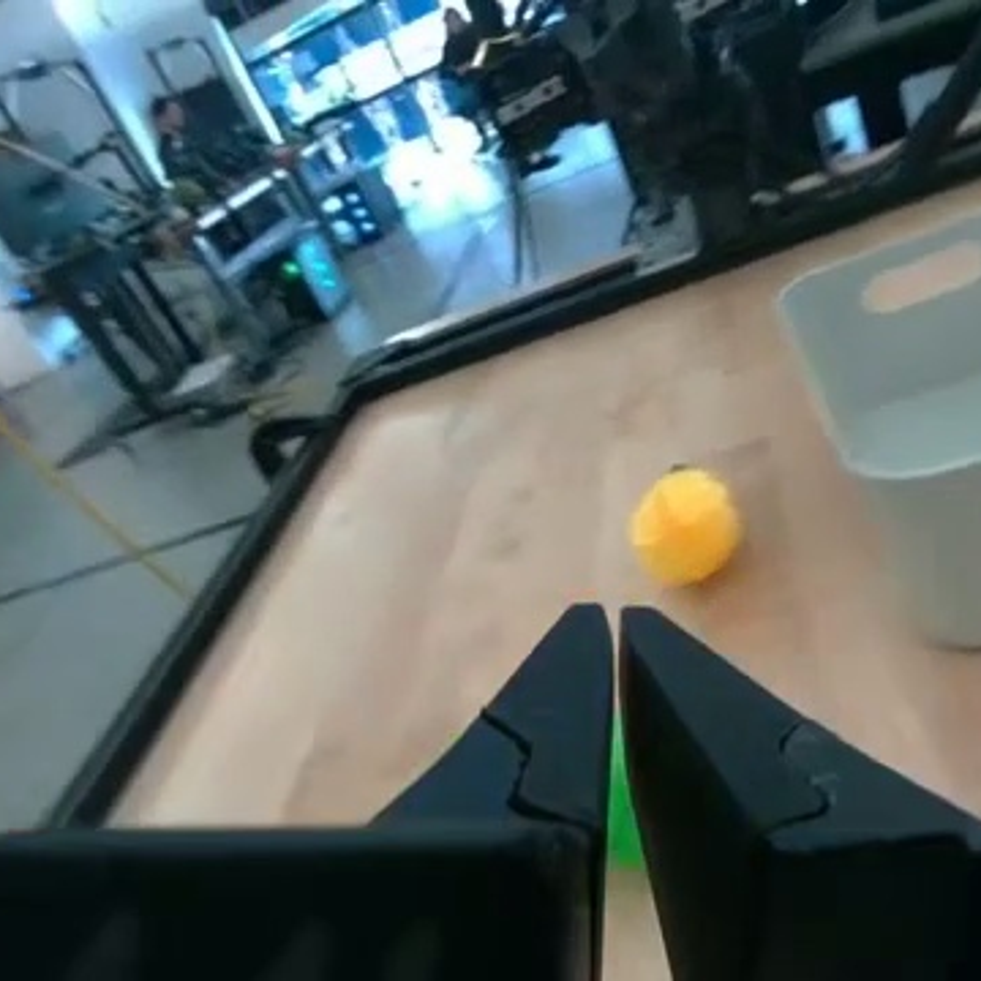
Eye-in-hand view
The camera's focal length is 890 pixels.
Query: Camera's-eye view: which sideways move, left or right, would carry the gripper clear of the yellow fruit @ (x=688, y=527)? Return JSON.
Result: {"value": "left"}
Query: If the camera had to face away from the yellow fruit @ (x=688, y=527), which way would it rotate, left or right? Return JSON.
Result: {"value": "left"}
